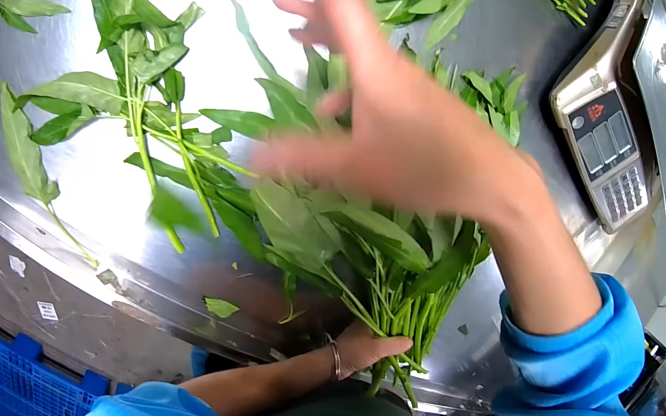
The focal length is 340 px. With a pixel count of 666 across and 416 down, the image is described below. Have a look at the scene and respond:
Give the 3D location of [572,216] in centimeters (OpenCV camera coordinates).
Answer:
(41.4, 1.2, 47.6)

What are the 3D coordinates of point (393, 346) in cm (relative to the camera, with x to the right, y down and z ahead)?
(7.3, 16.3, 37.2)

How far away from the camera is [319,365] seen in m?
0.345

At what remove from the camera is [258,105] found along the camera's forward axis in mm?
297

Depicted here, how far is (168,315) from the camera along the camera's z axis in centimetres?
34.8

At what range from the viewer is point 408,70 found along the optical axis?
129 mm

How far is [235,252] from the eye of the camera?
13.76 inches

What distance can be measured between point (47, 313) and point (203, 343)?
56.55 inches

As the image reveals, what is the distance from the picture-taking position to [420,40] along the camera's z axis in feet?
1.033

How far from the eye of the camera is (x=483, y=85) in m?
0.333

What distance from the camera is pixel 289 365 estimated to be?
0.325 meters

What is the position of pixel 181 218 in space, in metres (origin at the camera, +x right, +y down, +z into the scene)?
(-0.087, 0.006, 0.180)

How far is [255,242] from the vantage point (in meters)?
0.347
